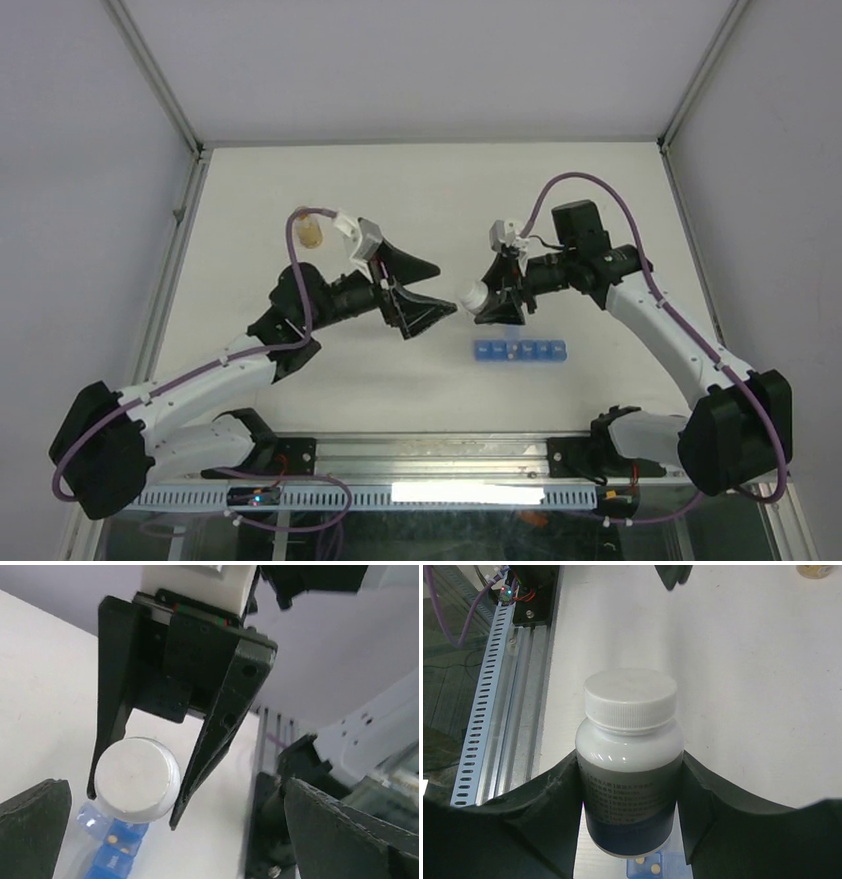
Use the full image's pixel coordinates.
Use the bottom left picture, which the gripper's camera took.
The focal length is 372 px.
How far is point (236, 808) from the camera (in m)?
0.537
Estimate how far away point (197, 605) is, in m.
0.206
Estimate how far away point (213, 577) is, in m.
0.193
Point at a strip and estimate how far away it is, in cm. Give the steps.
Position in the image: (104, 875)
Endpoints: (95, 854), (132, 869)
Span in the image = sqrt((132 - 95)^2 + (869 - 854)^2) = 40 px
Real span: about 4.1 cm
Distance from the camera = focal length * real span / span in the image = 372 * 4.1 / 40 = 38.1 cm
